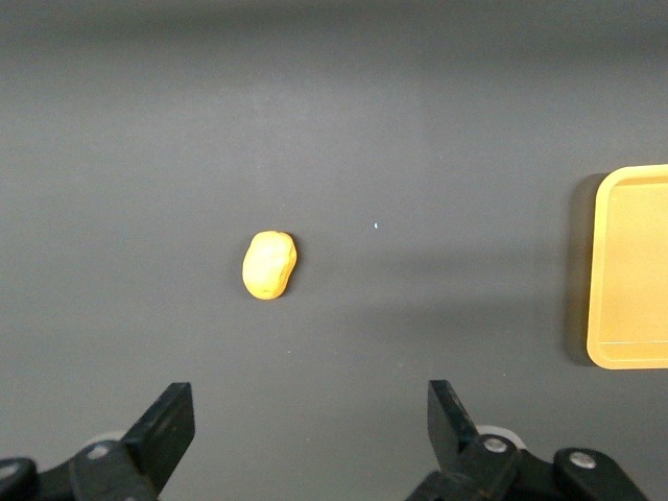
The potato — how long is it? Use mm. Format: JSON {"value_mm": 94}
Is the potato more than 90 mm in width? Format: JSON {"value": false}
The potato — depth? Use mm. Format: JSON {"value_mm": 517}
